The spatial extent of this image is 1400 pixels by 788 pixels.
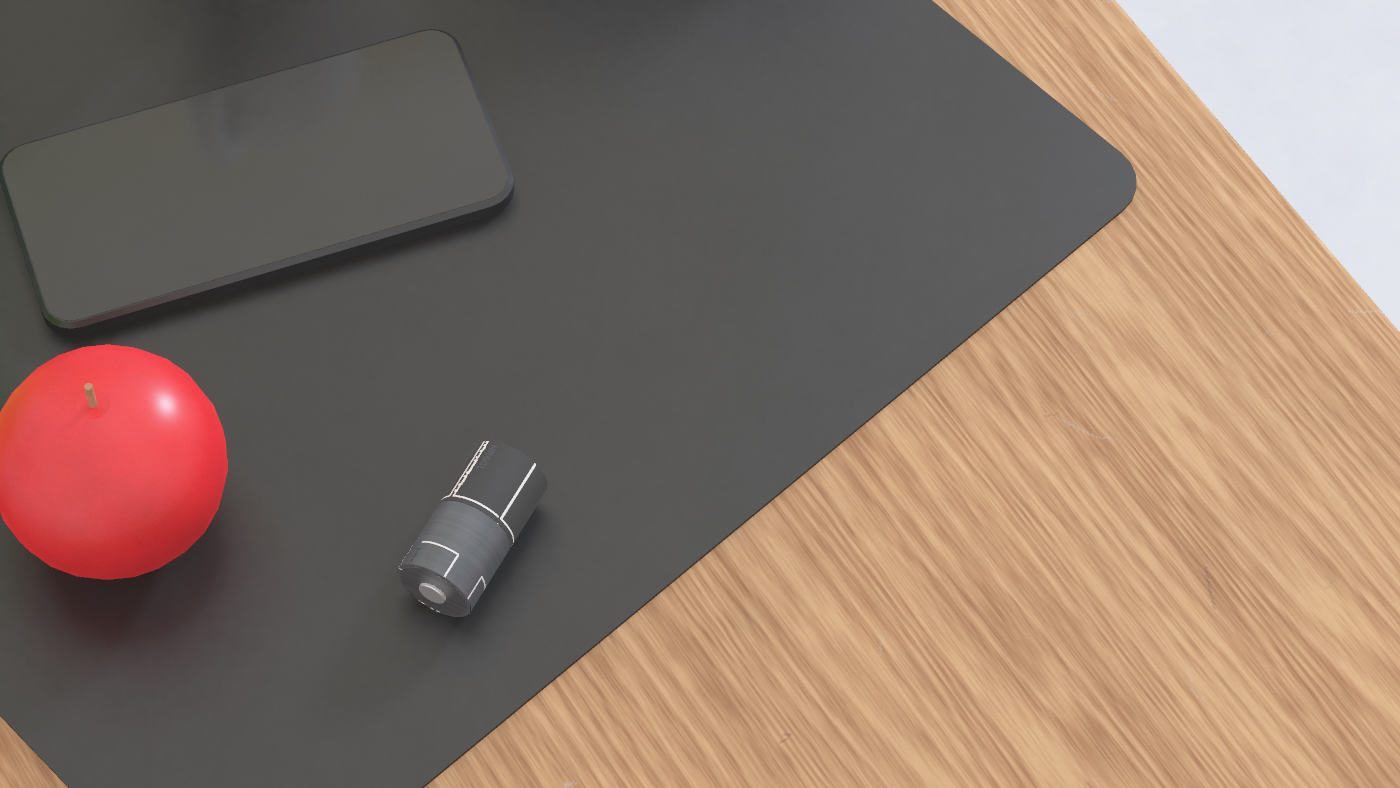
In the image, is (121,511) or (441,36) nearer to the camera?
(121,511)

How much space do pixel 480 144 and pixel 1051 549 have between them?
0.237 metres

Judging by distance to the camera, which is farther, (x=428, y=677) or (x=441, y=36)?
(x=441, y=36)

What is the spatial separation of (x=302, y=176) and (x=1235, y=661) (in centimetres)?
34.5

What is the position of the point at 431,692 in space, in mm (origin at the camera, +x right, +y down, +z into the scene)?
(-82, 91, 1172)

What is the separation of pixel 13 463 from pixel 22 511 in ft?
0.048

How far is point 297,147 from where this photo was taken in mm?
1272

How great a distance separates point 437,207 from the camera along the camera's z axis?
1.258 meters

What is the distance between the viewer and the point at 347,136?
1.274 m

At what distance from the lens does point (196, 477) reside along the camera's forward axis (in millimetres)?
1157

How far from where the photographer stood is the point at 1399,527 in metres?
1.201

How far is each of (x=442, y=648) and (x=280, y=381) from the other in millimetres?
112

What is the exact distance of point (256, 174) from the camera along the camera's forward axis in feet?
4.153

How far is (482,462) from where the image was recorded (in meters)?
1.186

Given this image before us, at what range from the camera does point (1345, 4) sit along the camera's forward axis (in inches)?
97.90

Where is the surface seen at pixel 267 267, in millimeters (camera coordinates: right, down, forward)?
(-141, -41, 1247)

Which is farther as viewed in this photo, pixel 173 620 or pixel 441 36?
pixel 441 36

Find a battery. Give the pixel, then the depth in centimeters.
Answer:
(472, 529), 117.3 centimeters
